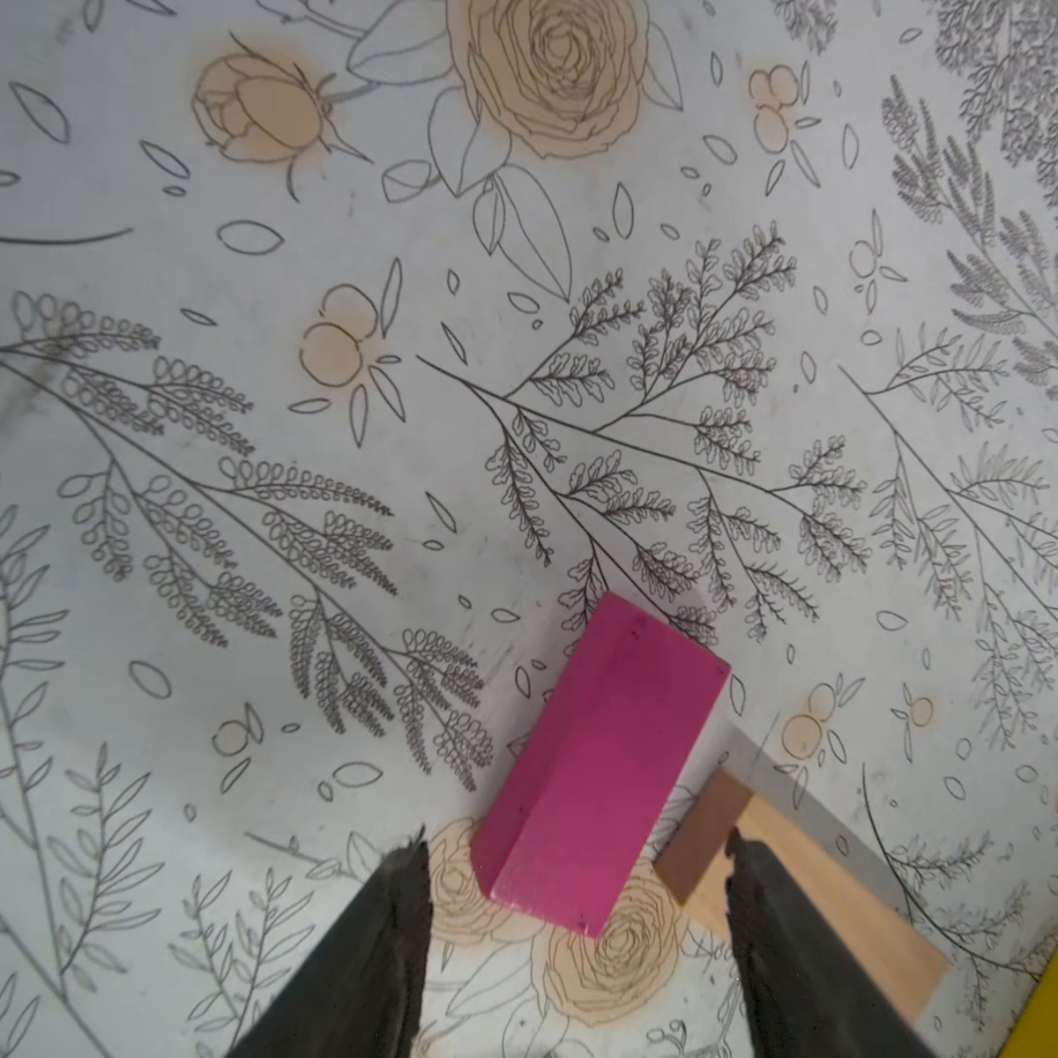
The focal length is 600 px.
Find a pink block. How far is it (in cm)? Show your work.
Position in the image: (604, 760)
Endpoints: (529, 734), (667, 803)
Apparent span = √((667 - 529)² + (803 - 734)²) = 154 px
Real span ≈ 3.2 cm
Distance from the camera = focal length × real span / apparent span = 600 × 3.2 / 154 = 12.5 cm
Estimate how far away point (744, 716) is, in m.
0.148
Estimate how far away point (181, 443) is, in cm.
10.1
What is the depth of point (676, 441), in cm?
13.3
